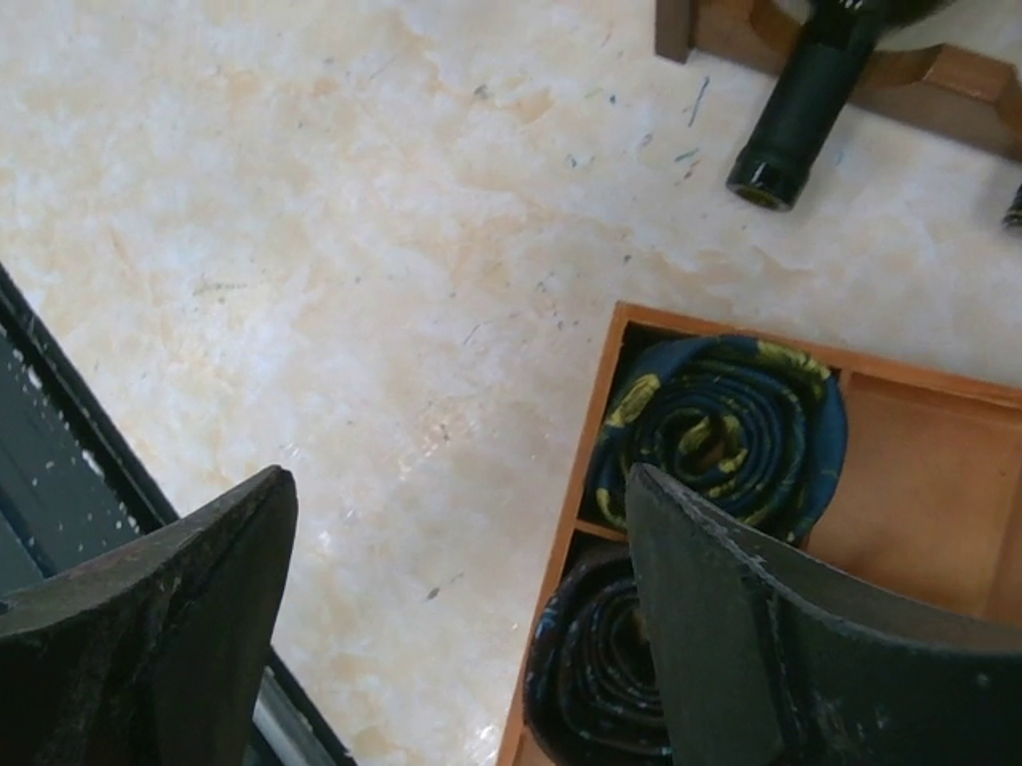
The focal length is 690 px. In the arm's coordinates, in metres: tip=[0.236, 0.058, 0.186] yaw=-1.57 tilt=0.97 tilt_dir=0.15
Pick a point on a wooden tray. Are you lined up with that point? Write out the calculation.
Wooden tray: at (989, 517)
Going straight down, the gripper lands at: (548, 462)
Offset right in the picture ≈ 0.179 m
Offset up in the picture ≈ -0.021 m
Picture right, in the arm's axes = (cos(yaw), sin(yaw)) = (cos(-1.57), sin(-1.57)) = (0.001, -1.000)
Picture up, in the arm's axes = (-sin(yaw), cos(yaw)) = (1.000, 0.001)
Move = offset right · picture right + offset up · picture up = 0.179 · (0.001, -1.000) + (-0.021) · (1.000, 0.001) = (-0.021, -0.179) m
New position = tip + move = (0.236, 0.058) + (-0.021, -0.179) = (0.215, -0.121) m
Length of the move = √((-0.021)² + (-0.179)²) = 0.180 m
Lined up (within 0.02 m)? 0.180 ≥ 0.02, so no
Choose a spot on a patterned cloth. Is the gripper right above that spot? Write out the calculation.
Patterned cloth: at (725, 414)
Going straight down, the gripper lands at: (548, 462)
Offset right in the picture ≈ 0.073 m
Offset up in the picture ≈ 0.020 m
Picture right, in the arm's axes = (cos(yaw), sin(yaw)) = (cos(-1.57), sin(-1.57)) = (0.001, -1.000)
Picture up, in the arm's axes = (-sin(yaw), cos(yaw)) = (1.000, 0.001)
Move = offset right · picture right + offset up · picture up = 0.073 · (0.001, -1.000) + 0.020 · (1.000, 0.001) = (0.020, -0.073) m
New position = tip + move = (0.236, 0.058) + (0.020, -0.073) = (0.256, -0.015) m
Length of the move = √(0.020² + (-0.073)²) = 0.076 m
Lined up (within 0.02 m)? 0.076 ≥ 0.02, so no
